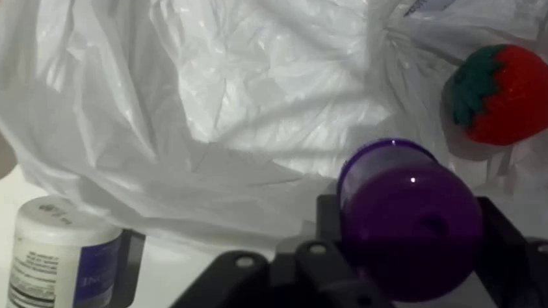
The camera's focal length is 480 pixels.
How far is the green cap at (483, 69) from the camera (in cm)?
20.7
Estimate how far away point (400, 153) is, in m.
0.174
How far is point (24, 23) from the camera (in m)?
0.198
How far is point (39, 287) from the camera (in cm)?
21.5
